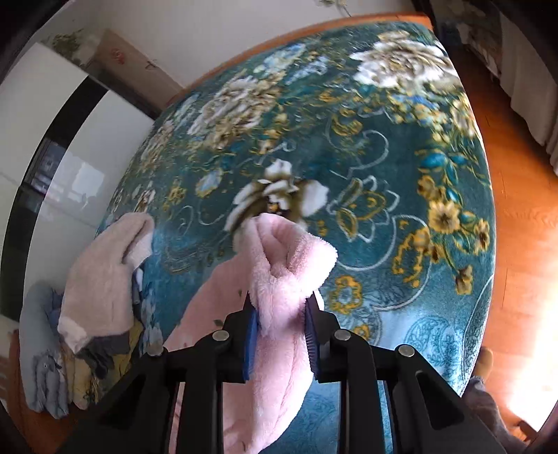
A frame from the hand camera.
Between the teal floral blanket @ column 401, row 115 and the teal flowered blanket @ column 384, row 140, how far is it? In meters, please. 0.059
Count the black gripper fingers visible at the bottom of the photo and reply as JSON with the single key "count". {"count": 2}
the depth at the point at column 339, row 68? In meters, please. 0.331
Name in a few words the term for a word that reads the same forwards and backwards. a palindrome
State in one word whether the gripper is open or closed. Open
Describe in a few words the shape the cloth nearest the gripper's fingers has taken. a crumpled, upright bunch
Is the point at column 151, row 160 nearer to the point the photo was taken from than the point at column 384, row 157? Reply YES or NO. NO
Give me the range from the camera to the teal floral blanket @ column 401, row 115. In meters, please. 0.230
